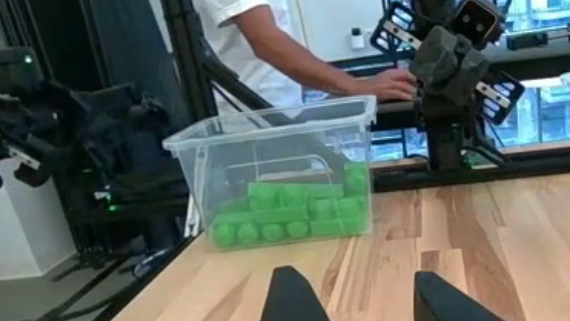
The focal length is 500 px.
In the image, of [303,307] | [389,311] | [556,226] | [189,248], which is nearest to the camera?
[303,307]

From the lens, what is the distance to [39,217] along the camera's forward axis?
122.41 inches

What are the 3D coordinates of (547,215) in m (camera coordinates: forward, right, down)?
(0.551, 0.315, 0.065)

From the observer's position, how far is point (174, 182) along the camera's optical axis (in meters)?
0.885

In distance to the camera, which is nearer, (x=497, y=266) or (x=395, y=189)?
(x=497, y=266)

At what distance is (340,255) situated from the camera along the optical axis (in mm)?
563

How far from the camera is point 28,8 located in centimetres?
268.5

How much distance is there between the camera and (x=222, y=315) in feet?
1.601

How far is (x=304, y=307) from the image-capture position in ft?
0.264

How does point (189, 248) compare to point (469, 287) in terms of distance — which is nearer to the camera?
point (469, 287)

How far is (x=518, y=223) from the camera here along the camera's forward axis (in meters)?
0.549

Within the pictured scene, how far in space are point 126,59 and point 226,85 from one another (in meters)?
2.205

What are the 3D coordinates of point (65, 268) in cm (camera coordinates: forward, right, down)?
(316.8, -128.2, 64.8)

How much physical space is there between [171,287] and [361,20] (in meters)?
2.930

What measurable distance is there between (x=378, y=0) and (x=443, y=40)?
2839 millimetres

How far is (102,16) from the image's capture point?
2.671 m

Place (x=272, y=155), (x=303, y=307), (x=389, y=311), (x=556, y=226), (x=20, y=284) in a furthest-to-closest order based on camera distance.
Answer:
(x=20, y=284) > (x=272, y=155) > (x=556, y=226) > (x=389, y=311) > (x=303, y=307)

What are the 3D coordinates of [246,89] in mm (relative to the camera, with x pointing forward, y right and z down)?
(779, -53, -104)

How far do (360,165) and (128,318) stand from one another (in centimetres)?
30.1

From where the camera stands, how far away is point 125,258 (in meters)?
3.088

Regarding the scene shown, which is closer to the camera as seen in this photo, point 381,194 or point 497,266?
point 497,266

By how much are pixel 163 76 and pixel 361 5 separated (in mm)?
1295

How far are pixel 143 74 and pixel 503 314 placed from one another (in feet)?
9.248
